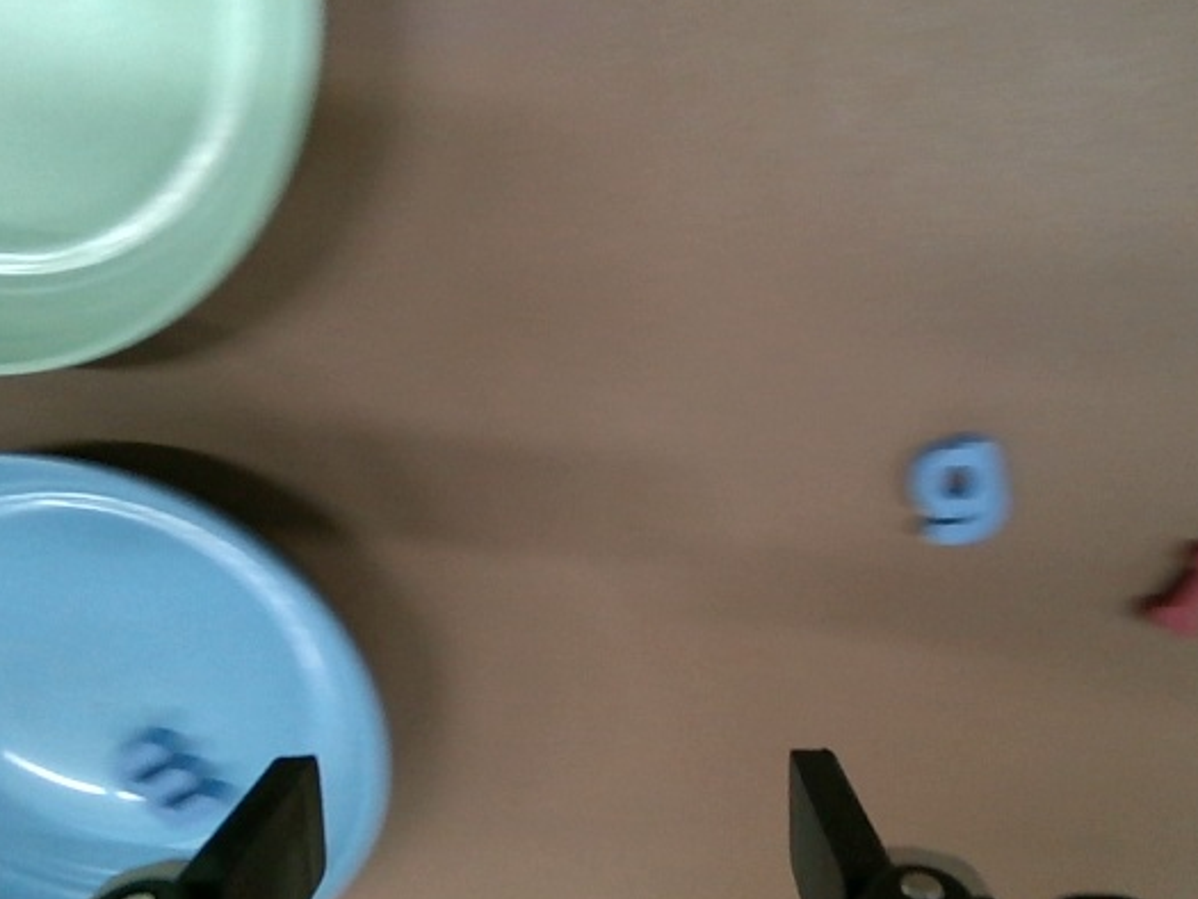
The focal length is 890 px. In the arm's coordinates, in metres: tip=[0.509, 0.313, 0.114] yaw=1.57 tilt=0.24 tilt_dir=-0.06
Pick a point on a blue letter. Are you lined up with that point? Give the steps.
Blue letter: at (170, 765)
Spot straight below the gripper: (582, 516)
Gap right in the picture ≈ -0.138 m
Gap up in the picture ≈ -0.085 m
Picture right, in the arm's axes = (cos(yaw), sin(yaw)) = (cos(1.57), sin(1.57)) = (0.001, 1.000)
Picture up, in the arm's axes = (-sin(yaw), cos(yaw)) = (-1.000, 0.001)
Move = gap right × picture right + gap up × picture up = -0.138 × (0.001, 1.000) + (-0.085) × (-1.000, 0.001) = (0.085, -0.138) m
Target = tip + move = (0.509, 0.313) + (0.085, -0.138) = (0.594, 0.175) m
Distance to move = √(0.085² + (-0.138)²) = 0.162 m
Lined up (within 0.02 m)? 0.162 ≥ 0.02, so no
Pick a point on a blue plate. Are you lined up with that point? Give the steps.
Blue plate: at (19, 653)
Spot straight below the gripper: (582, 516)
Gap right in the picture ≈ -0.180 m
Gap up in the picture ≈ -0.044 m
Picture right, in the arm's axes = (cos(yaw), sin(yaw)) = (cos(1.57), sin(1.57)) = (0.001, 1.000)
Picture up, in the arm's axes = (-sin(yaw), cos(yaw)) = (-1.000, 0.001)
Move = gap right × picture right + gap up × picture up = -0.180 × (0.001, 1.000) + (-0.044) × (-1.000, 0.001) = (0.044, -0.180) m
Target = tip + move = (0.509, 0.313) + (0.044, -0.180) = (0.553, 0.133) m
Distance to move = √(0.044² + (-0.180)²) = 0.185 m
Lined up (within 0.02 m)? 0.185 ≥ 0.02, so no
